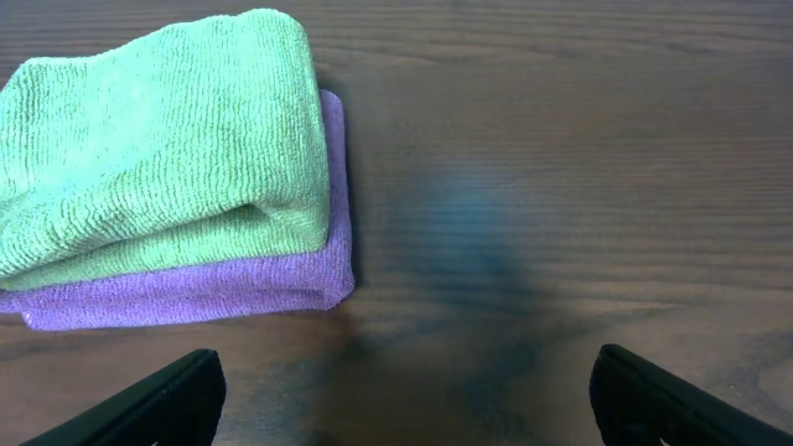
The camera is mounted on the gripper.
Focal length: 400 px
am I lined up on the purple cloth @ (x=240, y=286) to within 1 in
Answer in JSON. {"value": false}
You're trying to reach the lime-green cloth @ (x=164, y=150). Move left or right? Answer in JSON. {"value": "left"}
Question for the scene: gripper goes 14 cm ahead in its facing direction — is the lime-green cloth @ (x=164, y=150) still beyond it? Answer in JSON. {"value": false}
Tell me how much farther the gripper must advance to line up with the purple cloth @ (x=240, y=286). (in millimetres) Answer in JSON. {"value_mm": 69}
